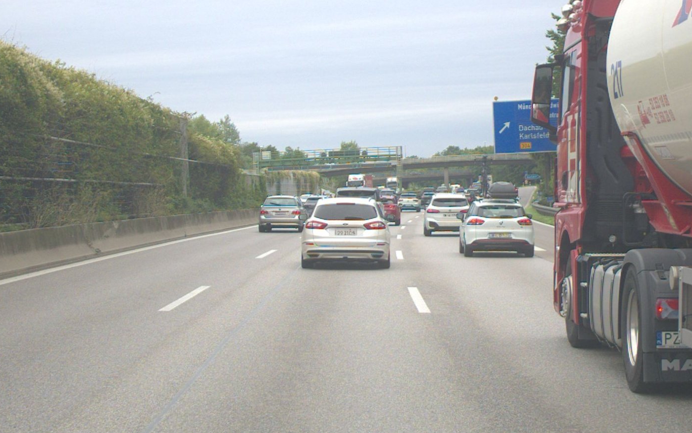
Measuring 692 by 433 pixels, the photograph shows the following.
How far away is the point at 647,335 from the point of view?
13.0m

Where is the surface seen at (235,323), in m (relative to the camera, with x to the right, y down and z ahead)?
(-1.27, 1.22, 19.51)

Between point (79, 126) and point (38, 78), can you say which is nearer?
point (38, 78)

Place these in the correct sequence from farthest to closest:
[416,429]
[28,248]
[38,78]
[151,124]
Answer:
[151,124]
[38,78]
[28,248]
[416,429]

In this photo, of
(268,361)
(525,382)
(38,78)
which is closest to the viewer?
(525,382)

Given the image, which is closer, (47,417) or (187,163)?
(47,417)

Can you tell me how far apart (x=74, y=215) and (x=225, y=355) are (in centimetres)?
2531

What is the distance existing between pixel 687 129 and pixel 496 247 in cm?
2908

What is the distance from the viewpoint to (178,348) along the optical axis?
16.5 m

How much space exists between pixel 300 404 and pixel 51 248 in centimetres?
2382

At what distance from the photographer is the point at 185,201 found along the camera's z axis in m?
60.4

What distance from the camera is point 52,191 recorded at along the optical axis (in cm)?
3901

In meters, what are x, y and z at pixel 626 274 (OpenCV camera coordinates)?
(2.36, 0.48, 14.29)

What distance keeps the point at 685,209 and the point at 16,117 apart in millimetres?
22109

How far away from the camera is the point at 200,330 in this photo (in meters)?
18.7

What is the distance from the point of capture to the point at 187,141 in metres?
61.6

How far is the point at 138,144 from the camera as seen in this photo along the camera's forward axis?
166 feet

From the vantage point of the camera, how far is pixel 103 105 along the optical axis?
45439 mm

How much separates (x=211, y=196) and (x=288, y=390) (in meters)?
55.5

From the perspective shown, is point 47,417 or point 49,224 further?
point 49,224

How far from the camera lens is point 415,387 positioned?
13420mm

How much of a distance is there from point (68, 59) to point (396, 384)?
1183 inches

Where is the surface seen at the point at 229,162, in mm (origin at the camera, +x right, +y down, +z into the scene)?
(-5259, -2400, 76995)
